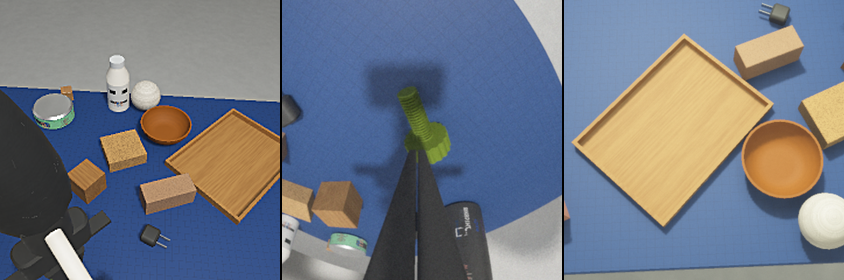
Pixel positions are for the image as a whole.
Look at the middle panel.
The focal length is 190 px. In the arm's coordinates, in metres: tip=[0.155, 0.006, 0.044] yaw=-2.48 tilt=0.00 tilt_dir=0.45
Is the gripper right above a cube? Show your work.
Cube: at (338, 204)
Spot straight below the gripper: (417, 124)
Offset right in the picture ≈ -0.093 m
Offset up in the picture ≈ -0.109 m
Picture right, in the arm's axes = (cos(yaw), sin(yaw)) = (cos(-2.48), sin(-2.48)) = (-0.789, -0.614)
Picture up, in the arm's axes = (-sin(yaw), cos(yaw)) = (0.614, -0.789)
Move = offset right × picture right + offset up × picture up = -0.093 × (-0.789, -0.614) + (-0.109) × (0.614, -0.789) = (0.006, 0.143) m
New position = tip + move = (0.155, 0.006) + (0.006, 0.143) = (0.161, 0.149) m
Length of the move = √(0.006² + 0.143²) = 0.143 m
Lined up (within 0.02 m)? 0.143 ≥ 0.02, so no
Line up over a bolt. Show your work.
Bolt: at (422, 128)
Spot straight below the gripper: (417, 124)
Offset right in the picture ≈ 0.005 m
Offset up in the picture ≈ -0.004 m
Picture right, in the arm's axes = (cos(yaw), sin(yaw)) = (cos(-2.48), sin(-2.48)) = (-0.789, -0.614)
Picture up, in the arm's axes = (-sin(yaw), cos(yaw)) = (0.614, -0.789)
Move = offset right × picture right + offset up × picture up = 0.005 × (-0.789, -0.614) + (-0.004) × (0.614, -0.789) = (-0.006, 0.000) m
New position = tip + move = (0.155, 0.006) + (-0.006, 0.000) = (0.149, 0.006) m
Length of the move = √((-0.006)² + 0.000²) = 0.006 m
Already lined up (within 0.02 m)? 0.006 < 0.02, so yes
